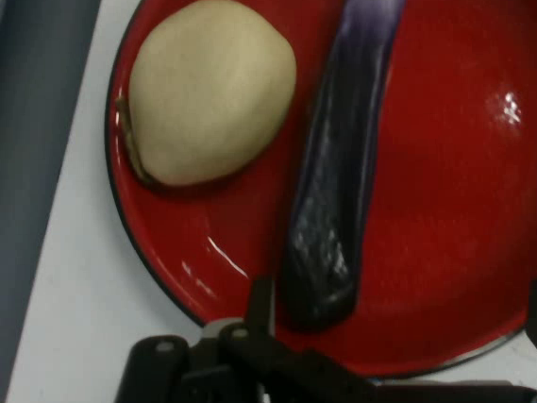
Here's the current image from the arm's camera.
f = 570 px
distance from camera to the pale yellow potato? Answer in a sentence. By my estimate, the pale yellow potato is 24.8 centimetres from the camera.
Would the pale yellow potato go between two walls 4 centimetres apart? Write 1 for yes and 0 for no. 0
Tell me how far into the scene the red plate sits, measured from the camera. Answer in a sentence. By my estimate, the red plate is 28.8 centimetres from the camera.
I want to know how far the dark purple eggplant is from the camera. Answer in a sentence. Relative to the camera, the dark purple eggplant sits at a depth of 25.8 centimetres.
